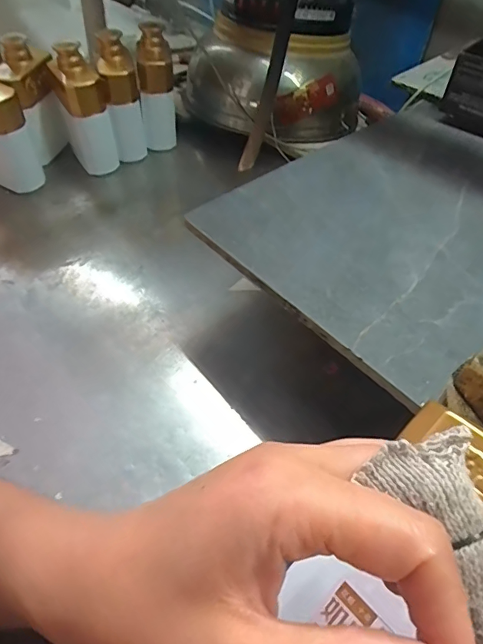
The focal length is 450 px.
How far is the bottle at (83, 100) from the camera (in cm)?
60.9
